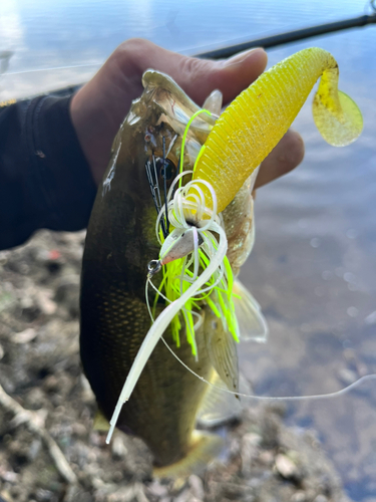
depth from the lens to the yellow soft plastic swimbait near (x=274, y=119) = 15.8 centimeters
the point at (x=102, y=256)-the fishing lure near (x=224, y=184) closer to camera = The fishing lure near (x=224, y=184)
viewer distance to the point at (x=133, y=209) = 20.8 centimeters
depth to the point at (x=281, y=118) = 15.9 centimeters
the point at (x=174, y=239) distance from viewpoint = 15.5 centimeters
